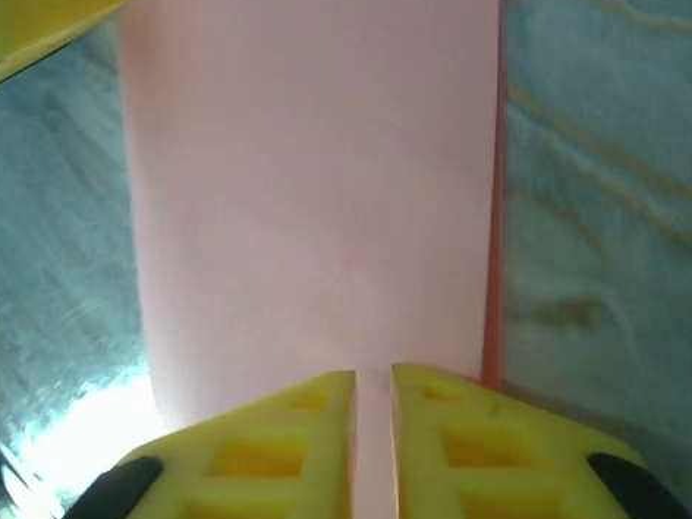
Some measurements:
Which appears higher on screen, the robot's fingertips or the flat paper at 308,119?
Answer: the flat paper at 308,119
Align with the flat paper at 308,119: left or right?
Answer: left
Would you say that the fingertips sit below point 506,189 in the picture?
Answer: yes
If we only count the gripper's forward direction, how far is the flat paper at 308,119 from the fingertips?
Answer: 32 mm
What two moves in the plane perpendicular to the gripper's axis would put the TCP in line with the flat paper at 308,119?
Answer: left 12 mm, up 36 mm
